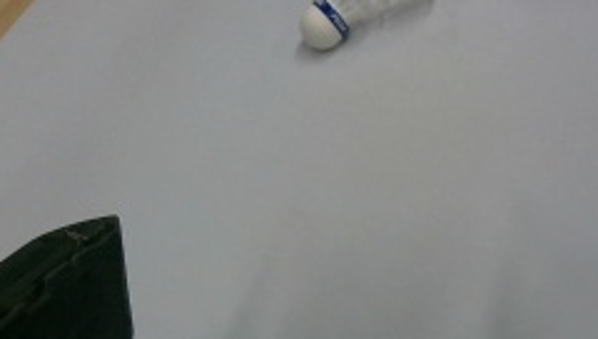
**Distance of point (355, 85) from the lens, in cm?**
30.1 centimetres

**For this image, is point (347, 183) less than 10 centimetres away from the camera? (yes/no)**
No

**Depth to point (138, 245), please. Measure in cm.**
28.0 centimetres

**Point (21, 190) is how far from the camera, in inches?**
13.0 inches

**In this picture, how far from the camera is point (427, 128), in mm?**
270 millimetres

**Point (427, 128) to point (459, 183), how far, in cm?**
3.7 centimetres

